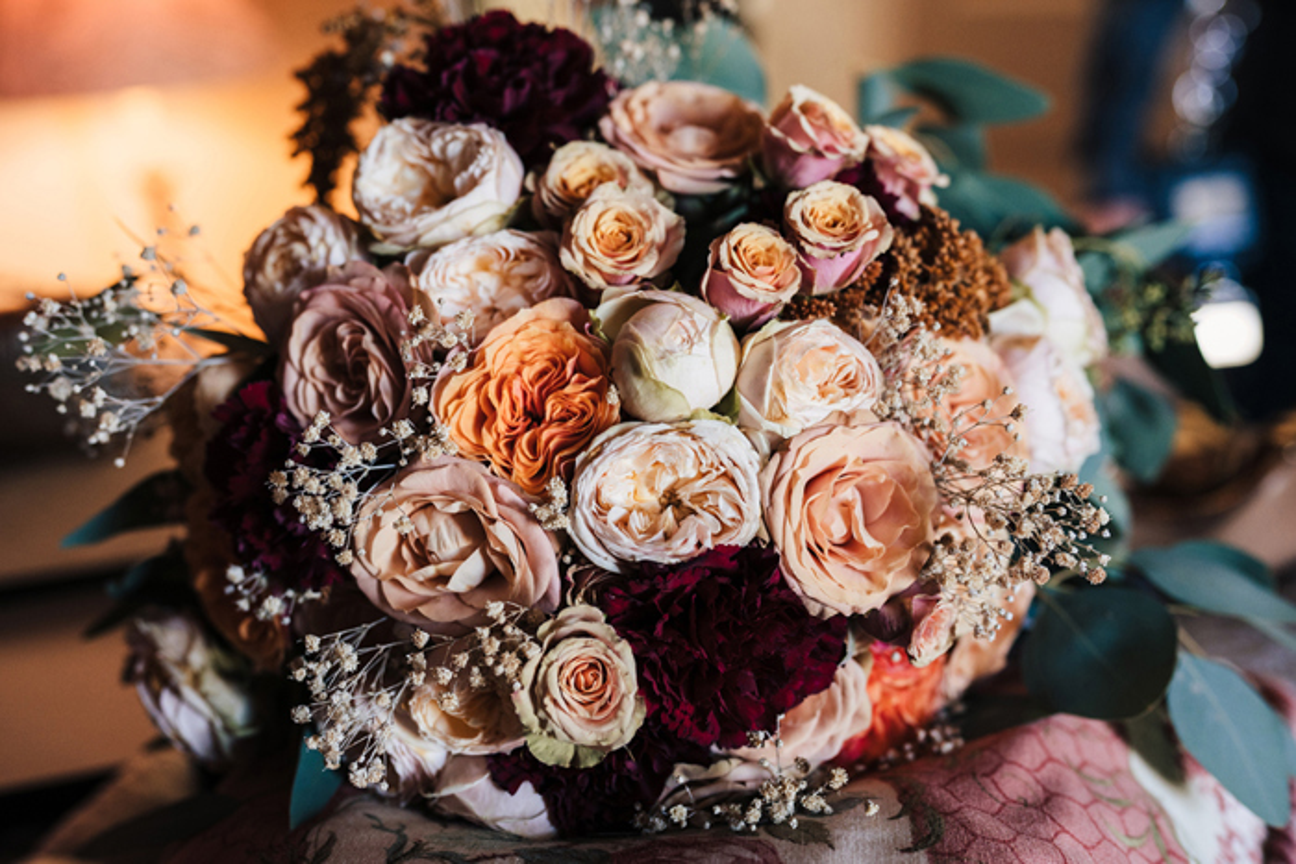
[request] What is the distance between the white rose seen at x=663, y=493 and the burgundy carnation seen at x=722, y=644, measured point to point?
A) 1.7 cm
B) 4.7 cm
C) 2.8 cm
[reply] B
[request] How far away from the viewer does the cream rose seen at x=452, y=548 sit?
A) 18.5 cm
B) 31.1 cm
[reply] B
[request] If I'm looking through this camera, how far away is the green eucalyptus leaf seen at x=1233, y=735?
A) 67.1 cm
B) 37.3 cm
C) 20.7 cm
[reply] B
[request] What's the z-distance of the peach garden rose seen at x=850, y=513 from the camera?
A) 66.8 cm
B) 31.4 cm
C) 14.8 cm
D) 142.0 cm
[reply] B
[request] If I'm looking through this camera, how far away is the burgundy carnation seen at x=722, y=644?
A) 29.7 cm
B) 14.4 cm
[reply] A
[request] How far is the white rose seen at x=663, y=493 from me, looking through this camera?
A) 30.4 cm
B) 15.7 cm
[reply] A
